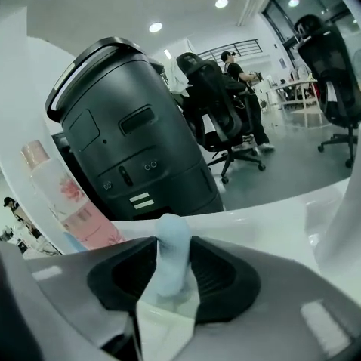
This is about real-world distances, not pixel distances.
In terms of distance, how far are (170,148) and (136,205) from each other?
0.915 feet

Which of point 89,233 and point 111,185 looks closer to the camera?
point 89,233

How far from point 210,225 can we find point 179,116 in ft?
1.237

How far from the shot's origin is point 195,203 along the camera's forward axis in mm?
458

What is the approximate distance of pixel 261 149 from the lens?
1239 millimetres

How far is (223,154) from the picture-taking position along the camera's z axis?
125.6cm

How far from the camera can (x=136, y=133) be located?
0.347 m

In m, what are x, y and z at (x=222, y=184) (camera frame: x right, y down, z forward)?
(0.398, 0.039, 1.056)

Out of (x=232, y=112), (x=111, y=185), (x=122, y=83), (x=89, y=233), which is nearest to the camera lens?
(x=89, y=233)

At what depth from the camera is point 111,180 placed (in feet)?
1.392

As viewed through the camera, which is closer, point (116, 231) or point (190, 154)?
point (116, 231)

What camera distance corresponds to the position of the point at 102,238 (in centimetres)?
11.5

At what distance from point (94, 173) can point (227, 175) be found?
1.110 metres

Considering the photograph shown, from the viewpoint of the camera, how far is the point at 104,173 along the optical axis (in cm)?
41.2

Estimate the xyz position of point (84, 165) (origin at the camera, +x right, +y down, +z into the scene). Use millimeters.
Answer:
(-421, -69, 405)

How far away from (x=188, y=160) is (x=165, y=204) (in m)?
0.195

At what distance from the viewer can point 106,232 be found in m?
0.121
